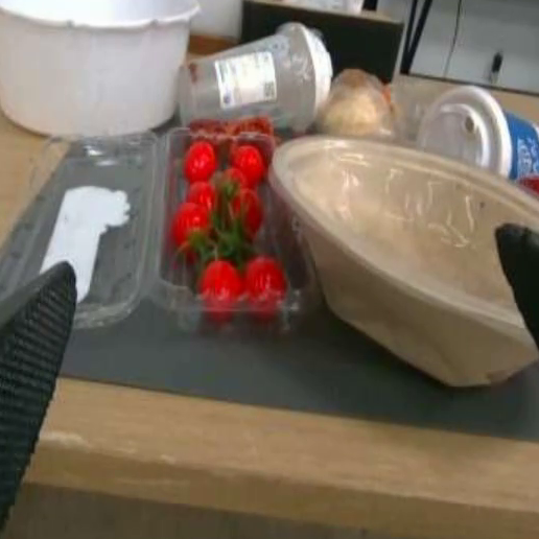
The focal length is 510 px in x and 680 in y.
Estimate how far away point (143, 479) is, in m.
0.234
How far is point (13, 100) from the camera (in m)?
0.466
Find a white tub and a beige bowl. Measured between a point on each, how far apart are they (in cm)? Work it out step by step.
White tub: at (89, 45), depth ≈ 42.6 cm
Beige bowl: at (398, 219), depth ≈ 34.4 cm
Offset across the image ≈ 26.0 cm
Depth offset = 42.6 - 34.4 = 8.2 cm
Straight-line distance = sqrt(offset across the image^2 + depth offset^2) = sqrt(26.0^2 + 8.2^2) = 27.3 cm
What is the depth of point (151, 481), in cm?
23.4
